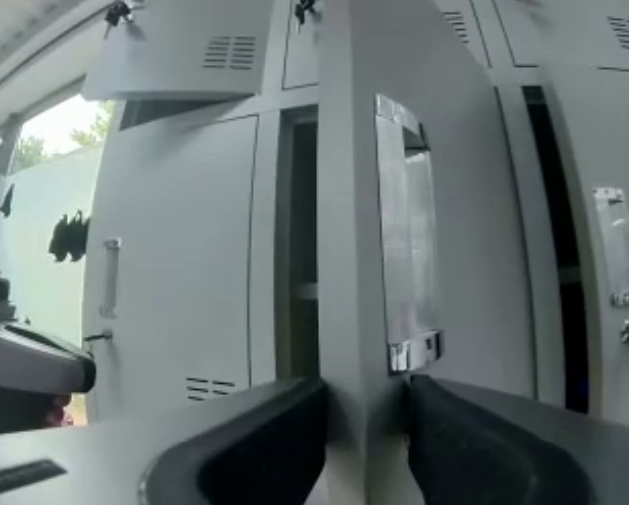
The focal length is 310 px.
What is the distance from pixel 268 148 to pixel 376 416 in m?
0.32

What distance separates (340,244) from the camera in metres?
0.11

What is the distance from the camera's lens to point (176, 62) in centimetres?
37.5

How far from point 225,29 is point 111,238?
343mm

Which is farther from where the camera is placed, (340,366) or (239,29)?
(239,29)

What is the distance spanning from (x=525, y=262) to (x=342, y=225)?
25.0cm

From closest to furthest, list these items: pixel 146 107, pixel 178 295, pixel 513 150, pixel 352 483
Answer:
1. pixel 352 483
2. pixel 513 150
3. pixel 178 295
4. pixel 146 107

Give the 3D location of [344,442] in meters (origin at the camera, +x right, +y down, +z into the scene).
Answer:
(0.009, 0.068, 0.101)

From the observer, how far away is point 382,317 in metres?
0.11

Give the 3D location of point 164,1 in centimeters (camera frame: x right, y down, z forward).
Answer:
(-25.5, -38.8, 38.8)

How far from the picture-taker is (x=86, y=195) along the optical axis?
5.154ft

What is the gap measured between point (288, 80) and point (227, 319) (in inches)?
11.89

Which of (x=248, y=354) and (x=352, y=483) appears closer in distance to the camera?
(x=352, y=483)

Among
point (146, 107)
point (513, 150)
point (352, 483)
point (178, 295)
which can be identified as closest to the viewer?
point (352, 483)

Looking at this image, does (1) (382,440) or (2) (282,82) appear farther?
(2) (282,82)

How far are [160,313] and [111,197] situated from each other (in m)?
0.20

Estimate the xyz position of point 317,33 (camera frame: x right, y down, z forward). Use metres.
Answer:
(-0.004, -0.299, 0.367)

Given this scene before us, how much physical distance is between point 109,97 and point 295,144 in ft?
0.89

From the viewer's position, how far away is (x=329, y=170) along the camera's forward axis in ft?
0.36

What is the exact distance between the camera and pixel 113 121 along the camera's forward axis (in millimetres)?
462

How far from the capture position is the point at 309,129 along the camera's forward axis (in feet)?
1.27

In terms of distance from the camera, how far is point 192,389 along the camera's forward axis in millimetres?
347

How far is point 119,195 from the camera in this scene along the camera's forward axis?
1.397ft
